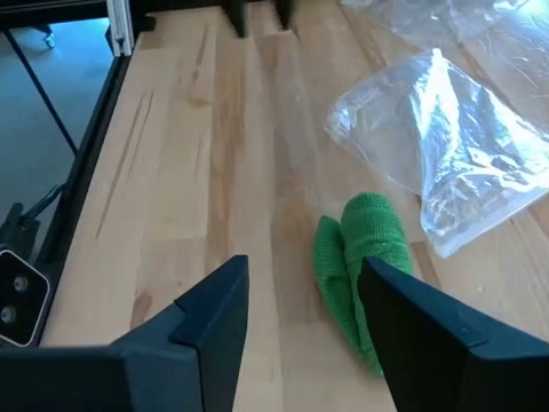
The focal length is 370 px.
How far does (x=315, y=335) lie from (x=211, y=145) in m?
0.181

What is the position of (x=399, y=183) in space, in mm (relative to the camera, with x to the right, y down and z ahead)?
(93, -17, 275)

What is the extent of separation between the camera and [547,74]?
0.346m

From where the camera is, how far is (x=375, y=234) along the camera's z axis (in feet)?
0.678

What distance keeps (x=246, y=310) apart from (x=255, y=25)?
0.427m

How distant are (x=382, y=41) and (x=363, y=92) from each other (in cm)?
9.6

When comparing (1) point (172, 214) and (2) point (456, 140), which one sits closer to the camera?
(1) point (172, 214)

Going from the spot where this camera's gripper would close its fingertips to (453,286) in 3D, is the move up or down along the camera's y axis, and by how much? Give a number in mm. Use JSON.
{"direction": "down", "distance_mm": 30}

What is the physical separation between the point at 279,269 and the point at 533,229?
17.0 cm

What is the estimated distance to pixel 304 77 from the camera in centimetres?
37.1

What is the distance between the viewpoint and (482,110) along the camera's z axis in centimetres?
32.1

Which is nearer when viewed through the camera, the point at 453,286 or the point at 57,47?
the point at 453,286

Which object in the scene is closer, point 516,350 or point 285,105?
point 516,350

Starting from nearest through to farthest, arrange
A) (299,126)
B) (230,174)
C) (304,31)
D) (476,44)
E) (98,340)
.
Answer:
(98,340) → (230,174) → (299,126) → (476,44) → (304,31)

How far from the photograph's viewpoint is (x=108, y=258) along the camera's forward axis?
25.1cm

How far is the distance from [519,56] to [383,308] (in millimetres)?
397

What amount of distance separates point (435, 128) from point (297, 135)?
114 mm

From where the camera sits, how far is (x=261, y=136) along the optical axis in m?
0.318

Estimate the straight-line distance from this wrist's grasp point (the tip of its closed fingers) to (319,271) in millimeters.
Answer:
106

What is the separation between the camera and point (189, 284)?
23.5 centimetres

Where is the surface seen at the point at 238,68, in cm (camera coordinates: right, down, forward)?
(-3.8, -14.6, 39.1)

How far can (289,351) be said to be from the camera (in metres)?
0.205

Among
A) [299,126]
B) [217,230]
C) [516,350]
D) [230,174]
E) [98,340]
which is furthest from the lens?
[299,126]

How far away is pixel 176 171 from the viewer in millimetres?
299

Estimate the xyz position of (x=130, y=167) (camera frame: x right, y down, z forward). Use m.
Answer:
(-0.119, -0.032, 0.306)

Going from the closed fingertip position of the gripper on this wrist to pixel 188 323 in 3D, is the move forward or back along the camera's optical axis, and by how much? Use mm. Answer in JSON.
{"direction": "back", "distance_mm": 44}

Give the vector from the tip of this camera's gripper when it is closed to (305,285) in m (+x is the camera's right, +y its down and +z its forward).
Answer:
(0.009, 0.031, 0.120)
